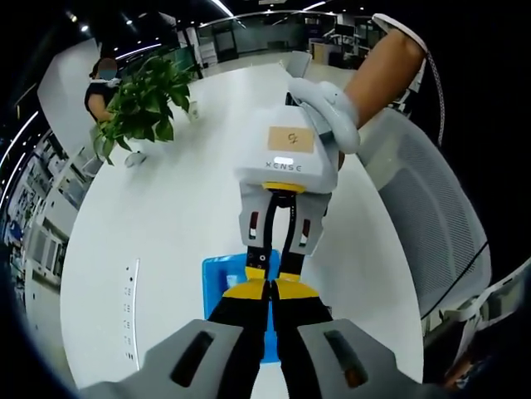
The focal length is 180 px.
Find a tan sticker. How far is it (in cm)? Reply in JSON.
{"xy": [284, 139], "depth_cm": 9.5}
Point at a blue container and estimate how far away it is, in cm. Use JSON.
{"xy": [224, 272], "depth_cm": 28.5}
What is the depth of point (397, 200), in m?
0.344
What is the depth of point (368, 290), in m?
0.234
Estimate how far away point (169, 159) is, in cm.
51.6
